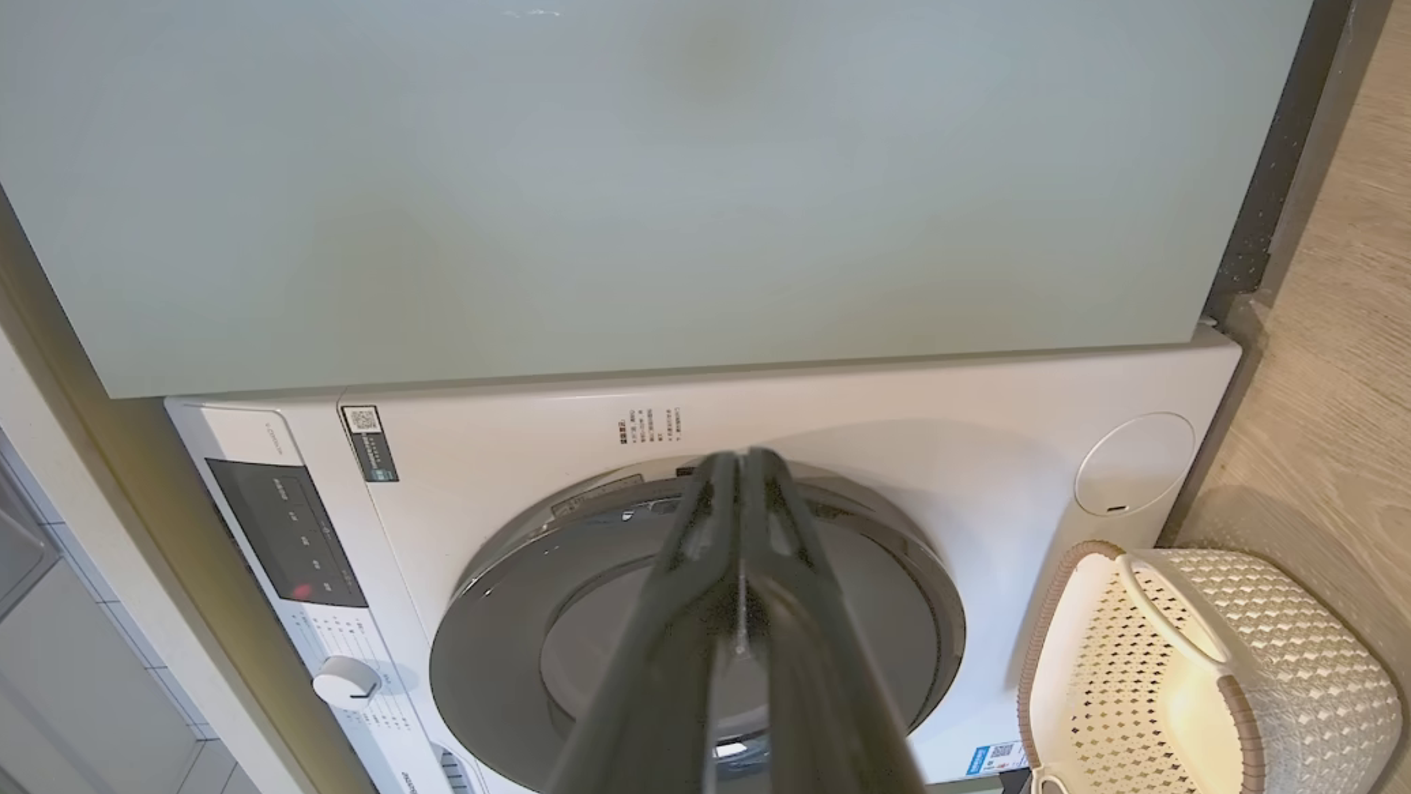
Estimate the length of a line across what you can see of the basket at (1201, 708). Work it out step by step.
Actual size ≈ 31.4 cm
Edges: (1019, 708), (1399, 708)
Size in pixels = 1399 - 1019 = 380 px
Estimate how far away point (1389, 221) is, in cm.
43.0
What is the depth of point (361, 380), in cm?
44.3
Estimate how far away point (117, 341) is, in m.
0.41
